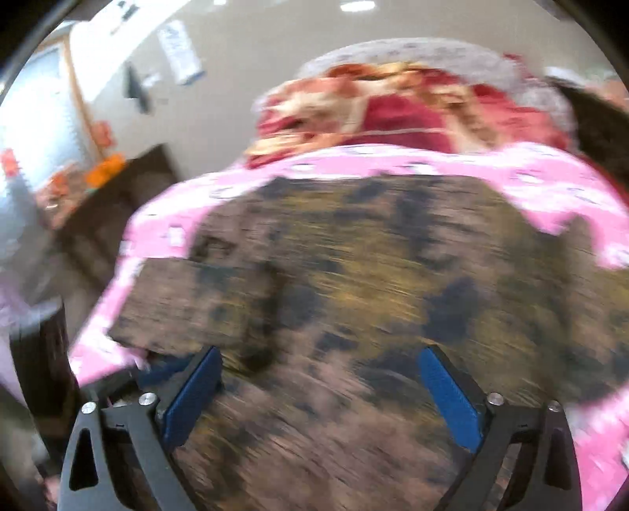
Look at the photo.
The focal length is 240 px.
The camera sees the point at (149, 281) at a depth of 29.4 cm.
Judging by eye, the point at (186, 412) is 6.9 cm from the camera.
Between the pink sheet at (169, 224) and the garment at (374, 275), the greater distance from the camera belongs to the pink sheet.
